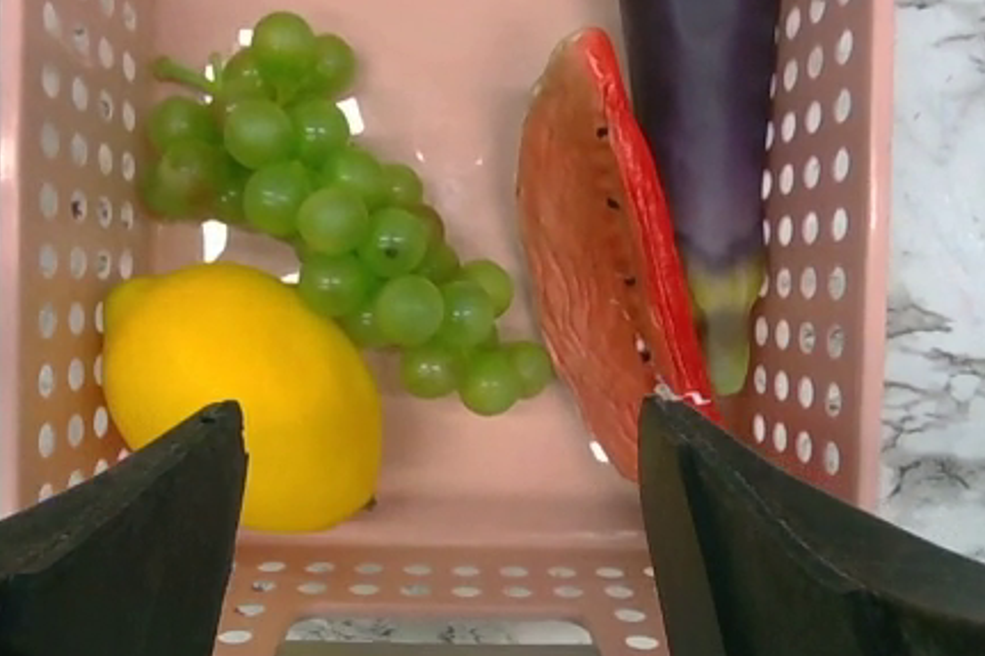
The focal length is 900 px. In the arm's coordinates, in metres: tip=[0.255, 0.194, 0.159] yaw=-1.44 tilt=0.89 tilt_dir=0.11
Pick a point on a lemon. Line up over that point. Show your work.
Lemon: at (195, 337)
Where the gripper would land: (455, 383)
Offset right in the picture ≈ -0.066 m
Offset up in the picture ≈ 0.015 m
Picture right, in the arm's axes = (cos(yaw), sin(yaw)) = (cos(-1.44), sin(-1.44)) = (0.130, -0.991)
Picture up, in the arm's axes = (-sin(yaw), cos(yaw)) = (0.991, 0.130)
Move = offset right × picture right + offset up × picture up = -0.066 × (0.130, -0.991) + 0.015 × (0.991, 0.130) = (0.006, 0.067) m
New position = tip + move = (0.255, 0.194) + (0.006, 0.067) = (0.261, 0.261) m
Distance to move = √(0.006² + 0.067²) = 0.067 m
Lined up before the move (within 0.02 m)? 0.067 ≥ 0.02, so no
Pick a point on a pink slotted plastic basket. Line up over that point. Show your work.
Pink slotted plastic basket: at (501, 520)
Where the gripper would land: (455, 383)
Offset right in the picture ≈ 0.014 m
Offset up in the picture ≈ -0.047 m
Picture right, in the arm's axes = (cos(yaw), sin(yaw)) = (cos(-1.44), sin(-1.44)) = (0.130, -0.991)
Picture up, in the arm's axes = (-sin(yaw), cos(yaw)) = (0.991, 0.130)
Move = offset right × picture right + offset up × picture up = 0.014 × (0.130, -0.991) + (-0.047) × (0.991, 0.130) = (-0.045, -0.020) m
New position = tip + move = (0.255, 0.194) + (-0.045, -0.020) = (0.210, 0.174) m
Distance to move = √((-0.045)² + (-0.020)²) = 0.049 m
Lined up before the move (within 0.02 m)? 0.049 ≥ 0.02, so no
